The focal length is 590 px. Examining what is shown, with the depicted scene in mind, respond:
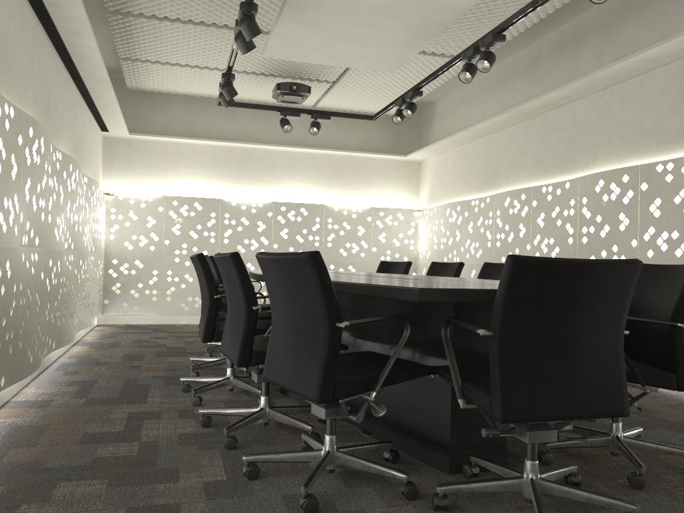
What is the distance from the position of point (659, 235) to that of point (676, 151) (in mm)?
524

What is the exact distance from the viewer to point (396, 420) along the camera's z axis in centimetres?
233

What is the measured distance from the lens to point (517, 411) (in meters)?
1.57

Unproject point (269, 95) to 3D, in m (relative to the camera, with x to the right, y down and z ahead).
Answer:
(-0.77, -1.71, 6.31)

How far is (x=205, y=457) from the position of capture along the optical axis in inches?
84.9

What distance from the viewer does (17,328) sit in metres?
2.84

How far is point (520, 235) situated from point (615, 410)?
11.8 feet

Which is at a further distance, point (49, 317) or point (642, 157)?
point (642, 157)

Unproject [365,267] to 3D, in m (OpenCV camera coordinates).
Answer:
(0.28, 0.13, 7.05)

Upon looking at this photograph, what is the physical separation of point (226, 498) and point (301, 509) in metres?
0.24

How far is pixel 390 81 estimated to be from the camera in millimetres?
5706

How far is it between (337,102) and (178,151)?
1.86 meters

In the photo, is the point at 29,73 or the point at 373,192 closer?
the point at 29,73

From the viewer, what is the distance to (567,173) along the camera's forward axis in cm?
462

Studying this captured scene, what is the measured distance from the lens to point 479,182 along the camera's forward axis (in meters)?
5.96

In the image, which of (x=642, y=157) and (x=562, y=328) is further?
(x=642, y=157)

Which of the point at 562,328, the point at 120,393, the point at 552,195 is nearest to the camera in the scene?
the point at 562,328

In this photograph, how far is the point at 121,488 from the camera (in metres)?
1.85

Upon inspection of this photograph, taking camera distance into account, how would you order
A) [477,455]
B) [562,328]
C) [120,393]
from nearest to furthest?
[562,328] → [477,455] → [120,393]

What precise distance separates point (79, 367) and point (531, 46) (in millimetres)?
4407

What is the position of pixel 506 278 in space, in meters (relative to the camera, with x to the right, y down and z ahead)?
(0.43, 0.06, 1.55)

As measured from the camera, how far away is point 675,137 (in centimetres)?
363

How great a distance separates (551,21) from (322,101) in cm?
259
